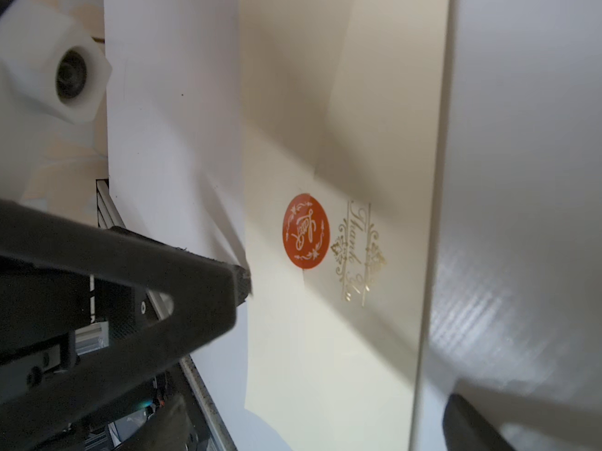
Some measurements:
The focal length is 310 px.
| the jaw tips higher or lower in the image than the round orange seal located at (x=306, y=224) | lower |
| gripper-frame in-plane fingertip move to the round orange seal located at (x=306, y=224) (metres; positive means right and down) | -0.003, -0.033 |
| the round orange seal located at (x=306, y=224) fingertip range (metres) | 0.071 |
